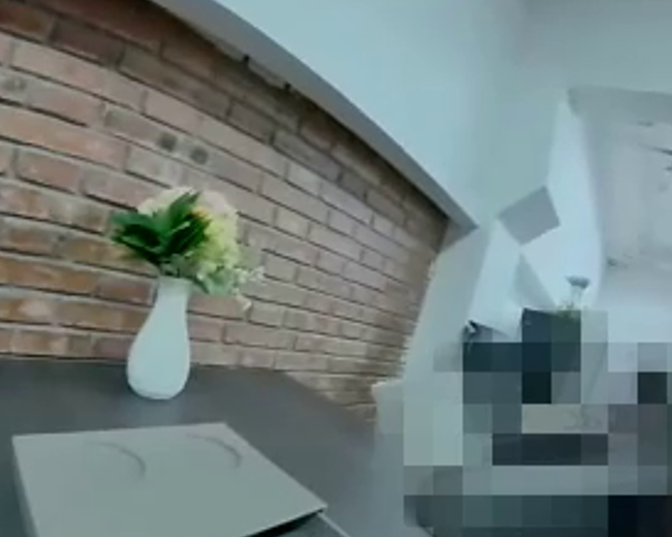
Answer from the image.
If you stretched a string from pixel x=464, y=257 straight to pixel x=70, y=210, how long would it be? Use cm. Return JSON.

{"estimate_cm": 134.0}

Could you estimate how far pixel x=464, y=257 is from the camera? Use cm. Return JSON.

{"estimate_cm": 149.1}

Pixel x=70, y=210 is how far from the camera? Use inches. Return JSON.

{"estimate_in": 21.9}

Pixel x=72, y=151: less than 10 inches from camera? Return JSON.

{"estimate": false}

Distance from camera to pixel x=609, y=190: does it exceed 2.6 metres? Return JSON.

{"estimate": true}

